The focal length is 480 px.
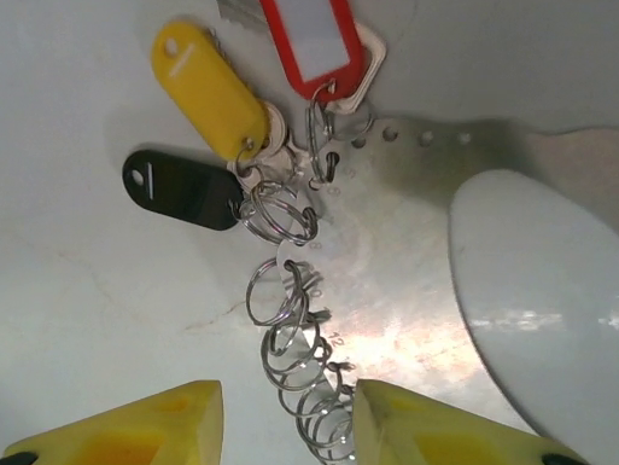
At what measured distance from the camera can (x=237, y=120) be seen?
0.463ft

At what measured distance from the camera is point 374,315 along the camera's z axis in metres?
0.16

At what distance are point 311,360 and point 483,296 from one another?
63mm

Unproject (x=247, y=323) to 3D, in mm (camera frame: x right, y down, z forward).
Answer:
(-23, 33, 173)

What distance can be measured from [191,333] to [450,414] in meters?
0.13

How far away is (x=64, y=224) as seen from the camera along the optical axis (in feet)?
0.61

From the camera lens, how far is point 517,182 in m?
0.13

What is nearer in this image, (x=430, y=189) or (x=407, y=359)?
(x=430, y=189)

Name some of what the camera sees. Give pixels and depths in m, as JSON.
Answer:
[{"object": "red-tagged key", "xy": [309, 17], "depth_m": 0.132}, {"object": "black-tagged key", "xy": [182, 190], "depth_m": 0.159}, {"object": "yellow-tagged key", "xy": [209, 89], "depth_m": 0.142}]

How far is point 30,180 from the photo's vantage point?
0.18 m

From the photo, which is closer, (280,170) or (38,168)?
(280,170)

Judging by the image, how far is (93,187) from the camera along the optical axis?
6.90 inches

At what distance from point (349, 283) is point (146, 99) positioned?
91 millimetres

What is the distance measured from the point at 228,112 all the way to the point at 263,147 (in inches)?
0.59

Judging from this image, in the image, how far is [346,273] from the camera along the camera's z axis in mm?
154

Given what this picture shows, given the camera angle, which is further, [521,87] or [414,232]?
[414,232]

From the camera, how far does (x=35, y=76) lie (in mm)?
167

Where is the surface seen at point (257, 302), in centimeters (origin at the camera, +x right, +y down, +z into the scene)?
(-1.9, 2.5, 16.9)
